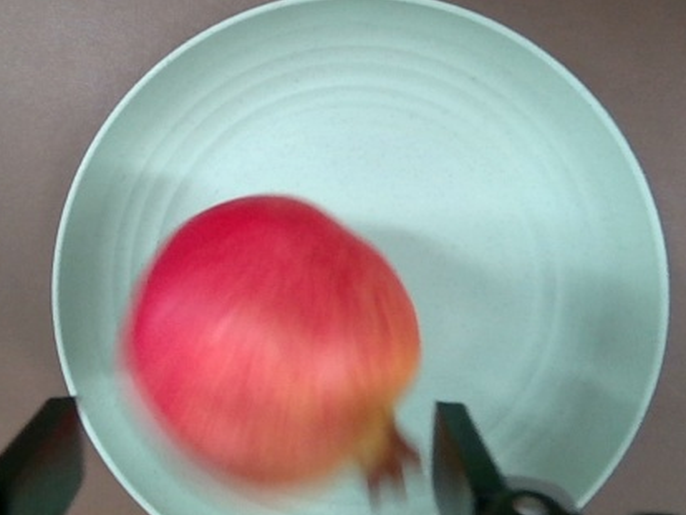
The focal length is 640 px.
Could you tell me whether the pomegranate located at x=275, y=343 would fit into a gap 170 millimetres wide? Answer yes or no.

Yes

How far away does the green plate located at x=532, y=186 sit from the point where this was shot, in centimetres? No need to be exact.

26 centimetres

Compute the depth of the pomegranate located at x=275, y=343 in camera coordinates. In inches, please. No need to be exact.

8 inches

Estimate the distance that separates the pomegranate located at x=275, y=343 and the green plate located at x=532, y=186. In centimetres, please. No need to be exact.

13 centimetres

